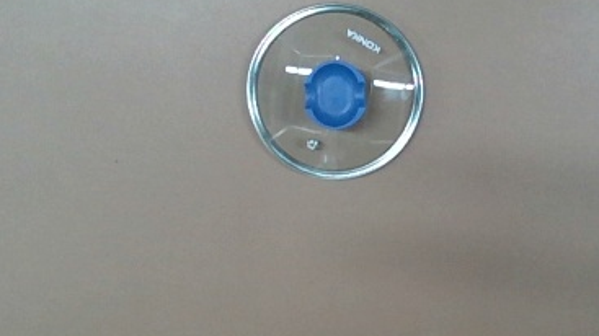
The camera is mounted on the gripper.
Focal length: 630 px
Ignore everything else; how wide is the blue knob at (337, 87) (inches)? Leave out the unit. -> 2.1
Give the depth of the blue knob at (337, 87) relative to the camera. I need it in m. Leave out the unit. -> 0.571
